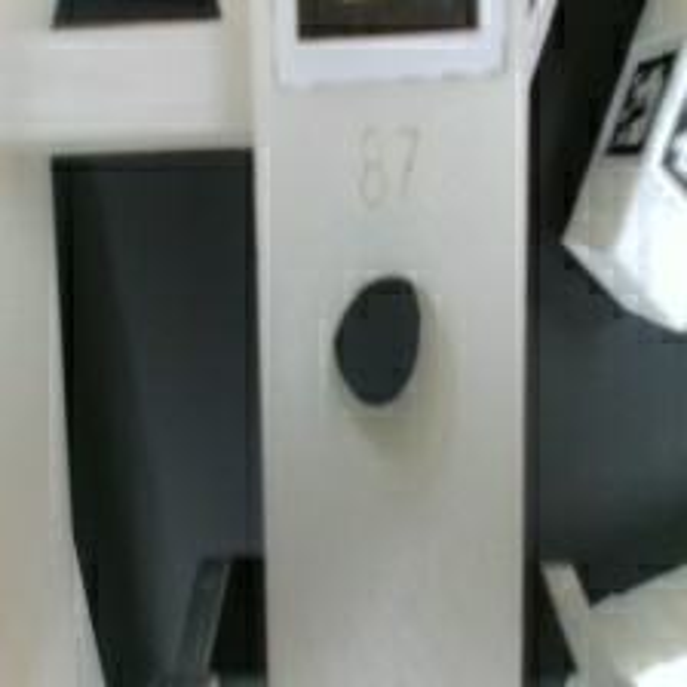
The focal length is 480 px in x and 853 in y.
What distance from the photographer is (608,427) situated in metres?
0.19

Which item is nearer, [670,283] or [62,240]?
[670,283]

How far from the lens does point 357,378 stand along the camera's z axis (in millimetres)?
184

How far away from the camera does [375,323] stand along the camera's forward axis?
18.3 cm

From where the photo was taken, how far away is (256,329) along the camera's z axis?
0.597 feet

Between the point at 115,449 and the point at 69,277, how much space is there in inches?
1.54

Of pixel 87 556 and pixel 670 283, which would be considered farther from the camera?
pixel 87 556

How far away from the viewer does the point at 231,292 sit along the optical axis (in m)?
0.18

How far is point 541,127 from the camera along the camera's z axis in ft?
0.58

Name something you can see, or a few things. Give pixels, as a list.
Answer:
- white slab (369, 522)

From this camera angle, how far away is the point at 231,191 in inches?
6.91

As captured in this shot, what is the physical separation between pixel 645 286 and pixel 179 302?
158 mm

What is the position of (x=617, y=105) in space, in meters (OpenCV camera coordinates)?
(0.095, -0.046, 0.171)

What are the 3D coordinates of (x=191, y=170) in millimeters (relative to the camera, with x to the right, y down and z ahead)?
(-56, -34, 175)

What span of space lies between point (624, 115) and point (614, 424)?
6.6 centimetres

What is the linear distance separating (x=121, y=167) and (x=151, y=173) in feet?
0.04

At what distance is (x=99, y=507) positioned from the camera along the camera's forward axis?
0.19m
